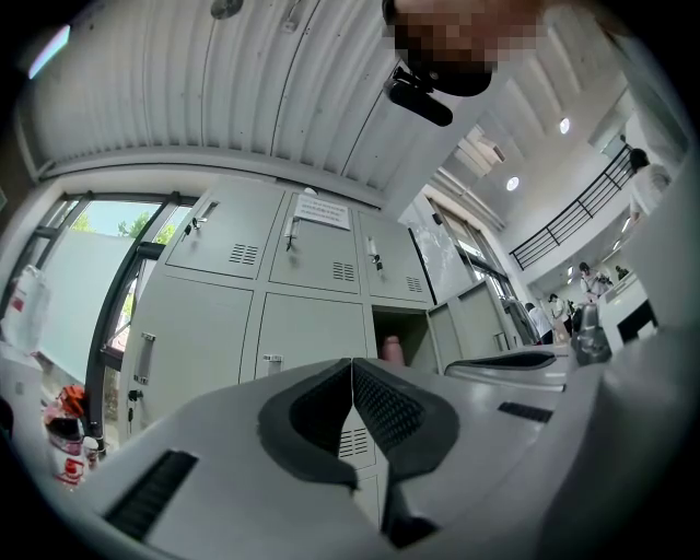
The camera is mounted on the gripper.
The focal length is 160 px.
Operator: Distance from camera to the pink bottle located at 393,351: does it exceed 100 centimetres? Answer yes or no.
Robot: no
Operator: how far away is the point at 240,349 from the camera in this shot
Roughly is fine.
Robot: 29 centimetres
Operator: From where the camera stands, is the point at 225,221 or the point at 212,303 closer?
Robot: the point at 212,303
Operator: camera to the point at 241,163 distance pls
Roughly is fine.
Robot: 111 centimetres
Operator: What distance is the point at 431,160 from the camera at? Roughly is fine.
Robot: 117 centimetres
